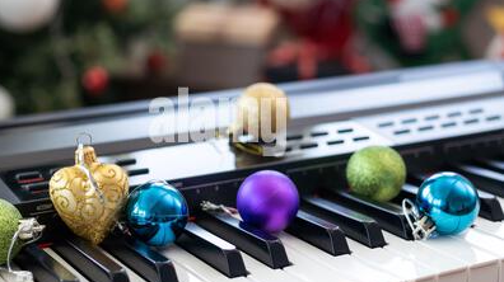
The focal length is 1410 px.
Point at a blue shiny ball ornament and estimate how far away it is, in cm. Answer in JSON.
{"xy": [157, 214], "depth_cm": 77.6}
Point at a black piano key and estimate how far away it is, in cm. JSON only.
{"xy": [246, 238], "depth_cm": 79.5}
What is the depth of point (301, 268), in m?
0.770
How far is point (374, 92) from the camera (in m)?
1.042
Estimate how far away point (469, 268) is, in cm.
77.3
